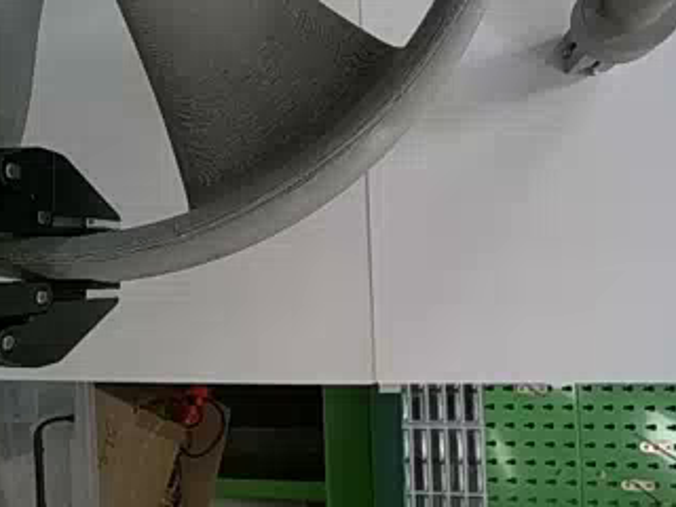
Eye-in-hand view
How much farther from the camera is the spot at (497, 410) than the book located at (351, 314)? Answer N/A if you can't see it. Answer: N/A
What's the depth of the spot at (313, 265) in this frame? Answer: About 43.7 cm
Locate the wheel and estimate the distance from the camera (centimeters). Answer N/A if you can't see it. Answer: (275, 212), 12.7 cm
